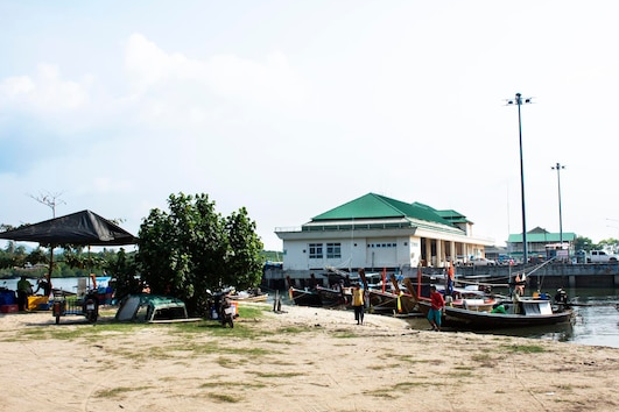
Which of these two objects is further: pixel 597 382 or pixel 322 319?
pixel 322 319

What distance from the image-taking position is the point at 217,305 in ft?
63.2

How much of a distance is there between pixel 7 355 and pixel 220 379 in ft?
16.6

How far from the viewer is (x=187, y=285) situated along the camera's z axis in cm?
2091

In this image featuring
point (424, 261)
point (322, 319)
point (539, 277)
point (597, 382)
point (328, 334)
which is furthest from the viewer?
point (424, 261)

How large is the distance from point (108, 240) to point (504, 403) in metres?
16.8

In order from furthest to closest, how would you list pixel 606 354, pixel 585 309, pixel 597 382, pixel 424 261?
pixel 424 261 > pixel 585 309 > pixel 606 354 > pixel 597 382

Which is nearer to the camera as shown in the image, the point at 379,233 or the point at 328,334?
the point at 328,334

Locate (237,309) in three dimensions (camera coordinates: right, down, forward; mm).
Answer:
(-2721, 3894, 23873)

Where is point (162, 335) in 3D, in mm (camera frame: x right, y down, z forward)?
(-3803, 3372, 16455)

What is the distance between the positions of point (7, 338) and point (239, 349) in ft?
19.2

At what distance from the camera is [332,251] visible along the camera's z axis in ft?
210

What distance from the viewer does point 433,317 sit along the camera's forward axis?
22773 mm

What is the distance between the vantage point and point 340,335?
57.7 feet

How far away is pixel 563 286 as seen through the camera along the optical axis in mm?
58078

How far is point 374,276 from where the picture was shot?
177ft

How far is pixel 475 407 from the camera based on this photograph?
8652 mm

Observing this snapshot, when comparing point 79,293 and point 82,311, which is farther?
point 79,293

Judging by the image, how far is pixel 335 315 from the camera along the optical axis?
92.5 ft

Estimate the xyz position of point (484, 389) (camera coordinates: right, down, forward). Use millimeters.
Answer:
(2789, 2931, 9973)

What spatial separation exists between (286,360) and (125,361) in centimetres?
316

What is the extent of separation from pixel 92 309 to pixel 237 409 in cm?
1221

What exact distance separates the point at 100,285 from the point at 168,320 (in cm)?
1377
